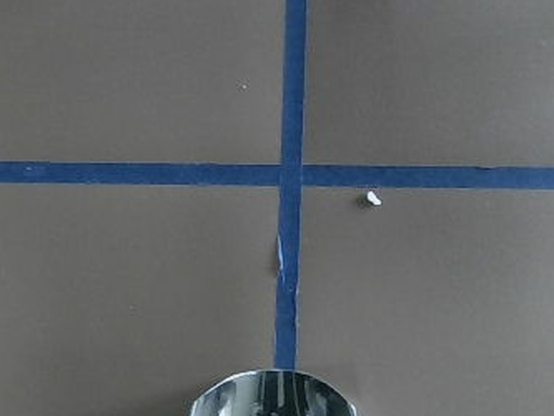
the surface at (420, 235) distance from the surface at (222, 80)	117 mm
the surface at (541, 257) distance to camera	345 mm
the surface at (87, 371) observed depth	354 mm
